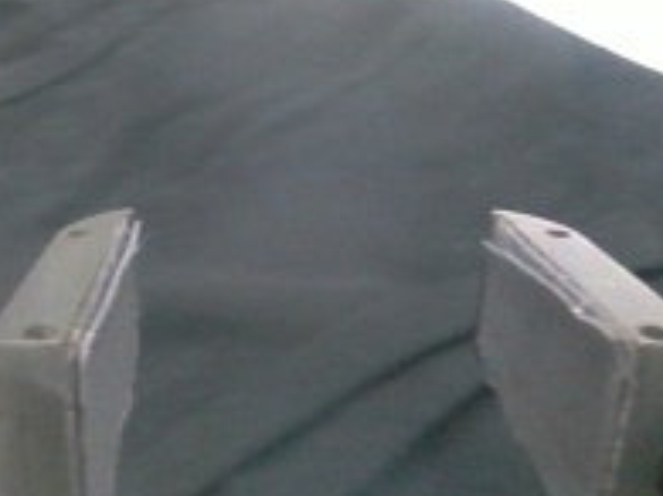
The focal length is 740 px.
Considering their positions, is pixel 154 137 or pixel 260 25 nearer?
pixel 154 137

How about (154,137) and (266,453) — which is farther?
(154,137)

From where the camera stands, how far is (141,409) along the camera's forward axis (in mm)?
178

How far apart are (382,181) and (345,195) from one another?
1.2 centimetres

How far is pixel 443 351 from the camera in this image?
18.6cm

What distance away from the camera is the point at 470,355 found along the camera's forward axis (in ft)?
0.61

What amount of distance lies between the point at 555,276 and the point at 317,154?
0.15 meters

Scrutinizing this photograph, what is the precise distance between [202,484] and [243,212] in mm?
82

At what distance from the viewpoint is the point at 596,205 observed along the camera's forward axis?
0.21 m

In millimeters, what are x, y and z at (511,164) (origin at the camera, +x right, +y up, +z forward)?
(52, 25, 223)

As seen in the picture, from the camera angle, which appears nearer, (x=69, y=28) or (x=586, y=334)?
(x=586, y=334)

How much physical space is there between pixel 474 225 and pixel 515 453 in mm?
65

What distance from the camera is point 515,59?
0.25 meters

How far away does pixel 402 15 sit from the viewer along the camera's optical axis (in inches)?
10.67

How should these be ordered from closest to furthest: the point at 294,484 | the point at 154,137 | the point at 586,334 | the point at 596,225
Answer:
the point at 586,334 → the point at 294,484 → the point at 596,225 → the point at 154,137

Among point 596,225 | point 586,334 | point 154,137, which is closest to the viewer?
point 586,334

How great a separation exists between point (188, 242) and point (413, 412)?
79 millimetres

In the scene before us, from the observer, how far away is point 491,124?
0.768 ft

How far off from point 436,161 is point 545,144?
0.03 metres

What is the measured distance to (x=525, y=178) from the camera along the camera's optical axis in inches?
8.64

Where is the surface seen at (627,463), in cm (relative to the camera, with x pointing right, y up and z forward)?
(2.8, -2.1, 7.6)

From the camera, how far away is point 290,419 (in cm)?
17.6

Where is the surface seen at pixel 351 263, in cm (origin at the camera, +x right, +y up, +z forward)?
(0.5, -0.4, 20.4)
